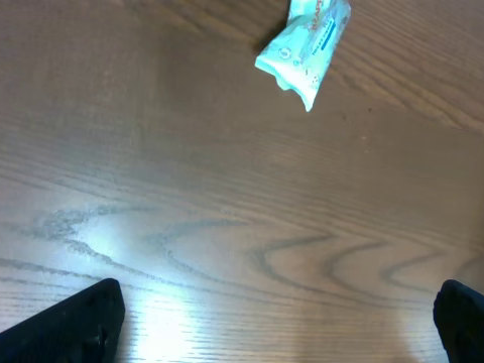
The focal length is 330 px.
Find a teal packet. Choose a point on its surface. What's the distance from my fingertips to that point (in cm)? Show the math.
Where the fingertips would meet: at (274, 298), depth ≈ 9.5 cm
Teal packet: at (293, 58), depth ≈ 33.4 cm
Forward = object depth - fingertip depth = 33.4 - 9.5 = 23.9 cm
Right of the fingertips ≈ 1.8 cm
Down from the fingertips ≈ -16.0 cm
Distance = √(forward² + right² + down²) = √(23.9² + 1.8² + (-16.0)²) = 28.8 cm
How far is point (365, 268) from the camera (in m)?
0.442
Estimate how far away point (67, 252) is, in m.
0.315
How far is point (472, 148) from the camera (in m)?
0.482
